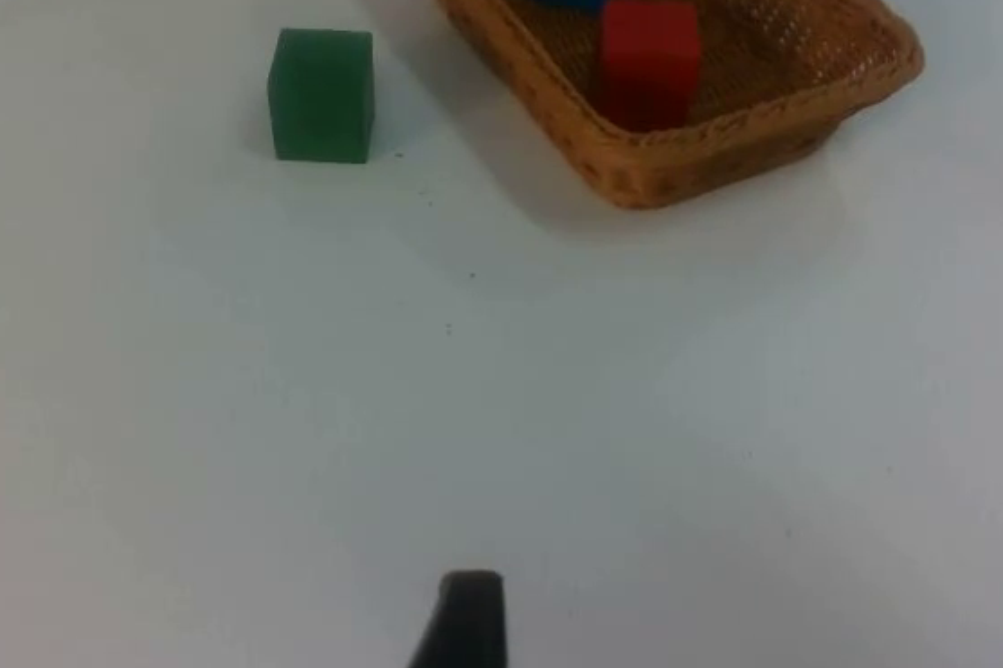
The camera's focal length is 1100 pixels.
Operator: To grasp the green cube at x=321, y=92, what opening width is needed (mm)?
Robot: 54
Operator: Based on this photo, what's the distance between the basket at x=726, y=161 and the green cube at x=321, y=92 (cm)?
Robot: 20.6
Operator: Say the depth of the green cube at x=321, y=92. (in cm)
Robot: 55.8
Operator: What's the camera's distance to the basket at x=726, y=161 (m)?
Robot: 0.556
